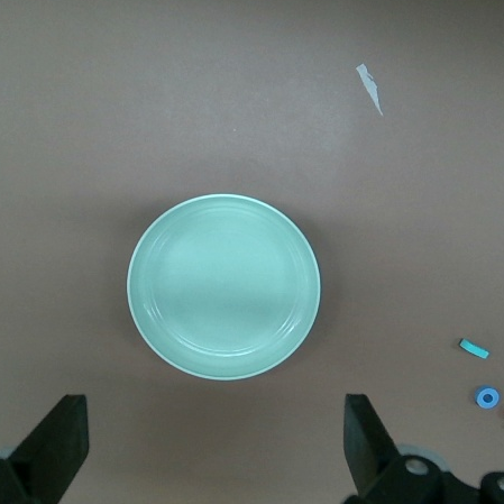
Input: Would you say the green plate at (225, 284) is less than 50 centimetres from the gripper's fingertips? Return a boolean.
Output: True
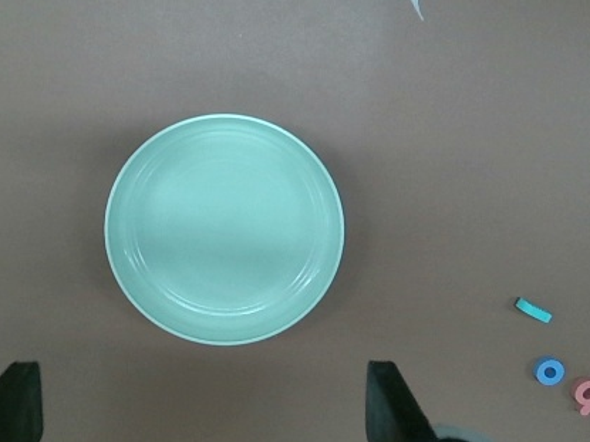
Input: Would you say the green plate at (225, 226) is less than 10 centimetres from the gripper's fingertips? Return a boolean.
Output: False
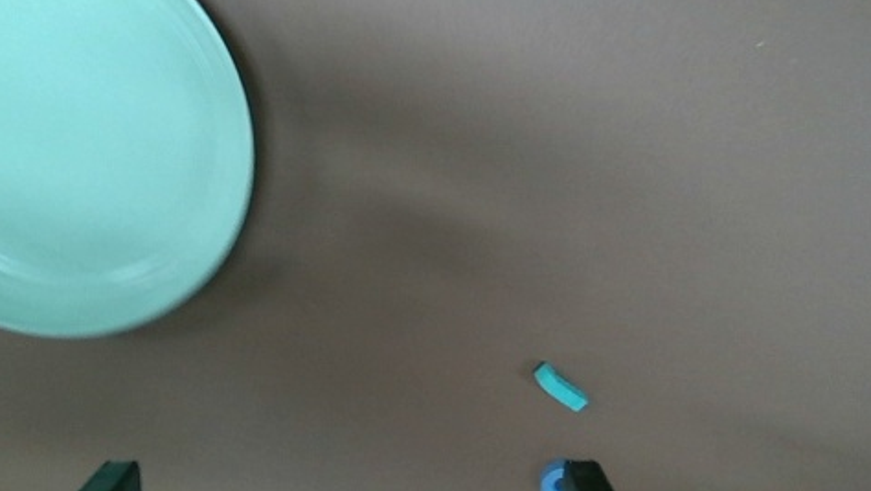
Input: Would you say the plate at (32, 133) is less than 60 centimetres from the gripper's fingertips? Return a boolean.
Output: True
